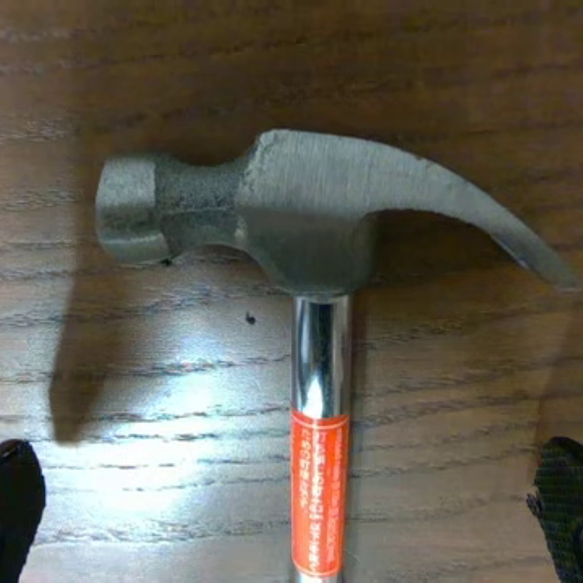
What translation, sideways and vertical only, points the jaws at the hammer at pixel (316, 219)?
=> 0.005m right, 0.049m up
